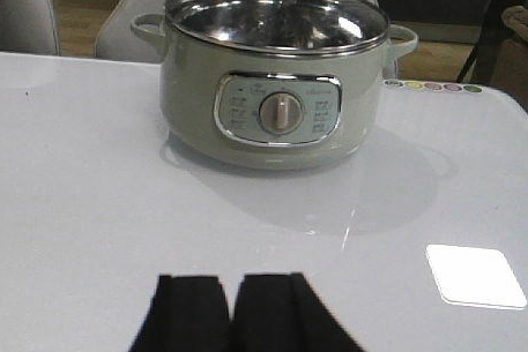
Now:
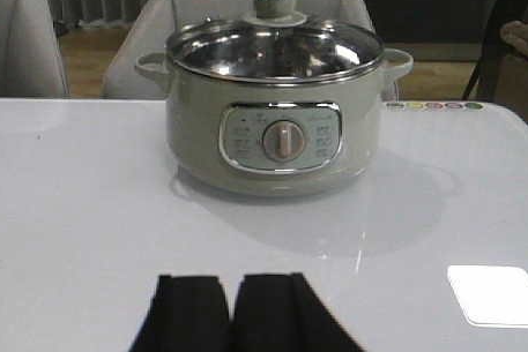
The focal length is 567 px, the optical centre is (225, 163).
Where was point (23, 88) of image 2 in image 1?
[13, 42]
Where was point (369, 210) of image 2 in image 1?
[361, 189]
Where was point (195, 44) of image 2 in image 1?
[195, 7]
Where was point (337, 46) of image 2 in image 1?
[341, 19]
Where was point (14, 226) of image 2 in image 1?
out of view
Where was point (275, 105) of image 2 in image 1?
[274, 76]
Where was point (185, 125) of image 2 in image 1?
[179, 91]
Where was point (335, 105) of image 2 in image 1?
[336, 80]
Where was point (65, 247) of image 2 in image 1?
[49, 209]
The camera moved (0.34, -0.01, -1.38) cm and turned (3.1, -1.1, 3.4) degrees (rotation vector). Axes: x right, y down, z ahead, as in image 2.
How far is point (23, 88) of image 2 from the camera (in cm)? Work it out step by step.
Same point in image 1: (13, 42)
Lens distortion: small
Corrected for the turn = (13, 42) rotated by (-3.1, 1.1, -3.4) degrees = (21, 87)
Shift in x = 21 - 23 = -2 px, too small to triangulate
Estimated depth ~ 92.5 cm
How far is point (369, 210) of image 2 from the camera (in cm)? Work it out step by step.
Same point in image 1: (361, 189)
Lens distortion: small
Corrected for the turn = (361, 189) rotated by (-3.1, 1.1, -3.4) degrees = (375, 212)
Shift in x = 375 - 369 = 6 px, too small to triangulate
Estimated depth ~ 58.8 cm
